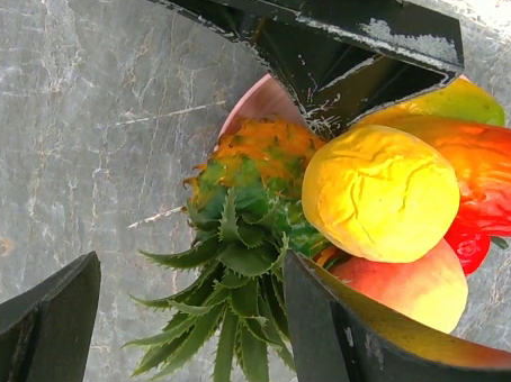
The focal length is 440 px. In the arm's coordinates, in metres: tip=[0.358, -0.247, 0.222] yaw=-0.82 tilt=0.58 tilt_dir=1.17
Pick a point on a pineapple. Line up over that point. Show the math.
Pineapple: pixel (242, 311)
Spot straight below the gripper: (223, 206)
Offset right in the picture ≈ 0.014 m
Offset up in the picture ≈ -0.036 m
Picture right, in the arm's axes = (cos(yaw), sin(yaw)) = (cos(-0.82), sin(-0.82)) = (0.682, -0.731)
Picture up, in the arm's axes = (-sin(yaw), cos(yaw)) = (0.731, 0.682)
Move = offset right × picture right + offset up × picture up = 0.014 × (0.682, -0.731) + (-0.036) × (0.731, 0.682) = (-0.017, -0.035) m
New position = tip + move = (0.358, -0.247) + (-0.017, -0.035) = (0.341, -0.282) m
Length of the move = √((-0.017)² + (-0.035)²) = 0.039 m
Lined up before the move (within 0.02 m)? 0.039 ≥ 0.02, so no
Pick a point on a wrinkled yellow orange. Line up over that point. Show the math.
Wrinkled yellow orange: pixel (380, 192)
Spot straight below the gripper: (223, 206)
Offset right in the picture ≈ 0.065 m
Offset up in the picture ≈ 0.014 m
Picture right, in the arm's axes = (cos(yaw), sin(yaw)) = (cos(-0.82), sin(-0.82)) = (0.682, -0.731)
Picture up, in the arm's axes = (-sin(yaw), cos(yaw)) = (0.731, 0.682)
Move = offset right × picture right + offset up × picture up = 0.065 × (0.682, -0.731) + 0.014 × (0.731, 0.682) = (0.055, -0.038) m
New position = tip + move = (0.358, -0.247) + (0.055, -0.038) = (0.413, -0.285) m
Length of the move = √(0.055² + (-0.038)²) = 0.067 m
Lined up before the move (within 0.02 m)? 0.067 ≥ 0.02, so no
